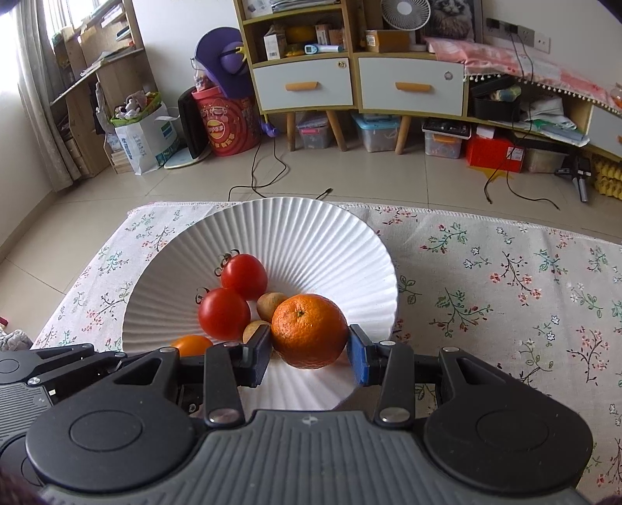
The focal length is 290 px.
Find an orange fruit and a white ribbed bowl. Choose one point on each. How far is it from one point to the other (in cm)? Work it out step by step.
Orange fruit: pixel (310, 326), depth ≈ 12.4 cm
White ribbed bowl: pixel (311, 246), depth ≈ 23.8 cm
Difference in the image plane ≈ 4.2 cm
Depth difference = 23.8 − 12.4 = 11.4 cm
Total distance = √(difference in the image plane² + depth difference²) = √(4.2² + 11.4²) = 12.1 cm
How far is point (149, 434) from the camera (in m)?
0.044
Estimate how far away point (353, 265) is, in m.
0.210
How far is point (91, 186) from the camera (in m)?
1.471
